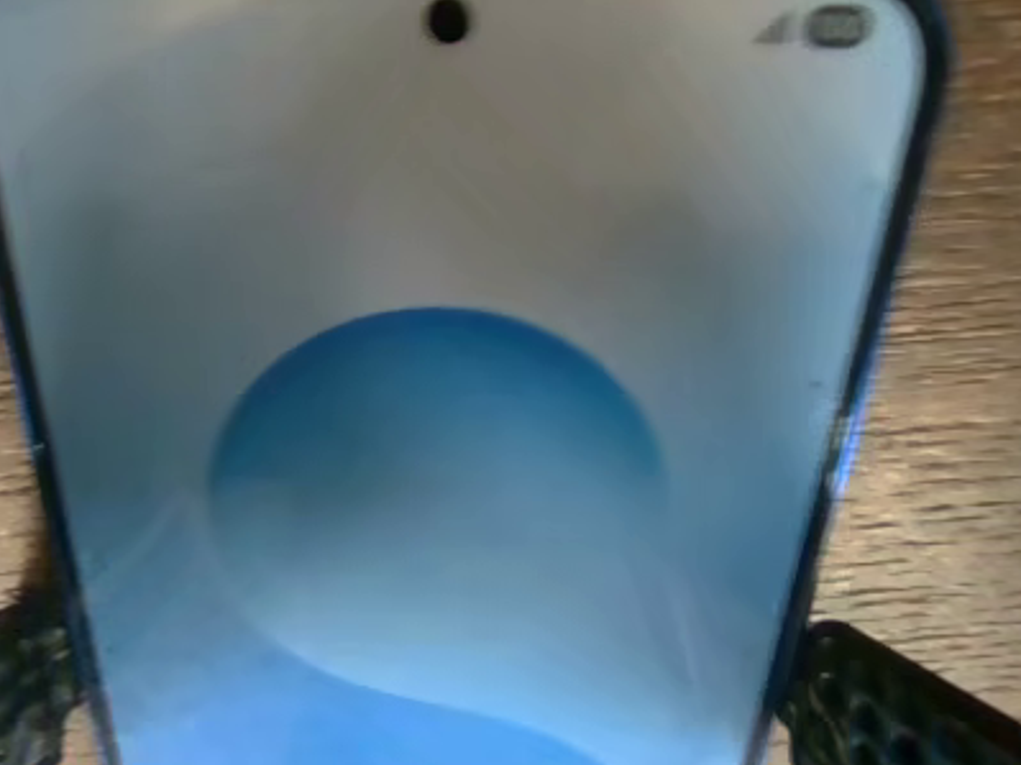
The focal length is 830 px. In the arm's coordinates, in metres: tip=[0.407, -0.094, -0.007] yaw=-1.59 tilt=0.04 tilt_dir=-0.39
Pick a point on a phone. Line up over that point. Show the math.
Phone: at (449, 205)
Where the gripper would land: (435, 659)
Error right in the image ~ 0.000 m
Error up in the image ~ 0.054 m
Image right, in the arm's axes = (cos(yaw), sin(yaw)) = (cos(-1.59), sin(-1.59)) = (-0.019, -1.000)
Image up, in the arm's axes = (-sin(yaw), cos(yaw)) = (1.000, -0.019)
Move = error right * image right + error up * image up = 0.000 * (-0.019, -1.000) + 0.054 * (1.000, -0.019) = (0.054, -0.001) m
Goal = tip + move = (0.407, -0.094) + (0.054, -0.001) = (0.461, -0.095) m
Length of the move = sqrt(0.054**2 + (-0.001)**2) = 0.054 m
Lined up already (within 0.02 m)? 0.054 >= 0.02, so no
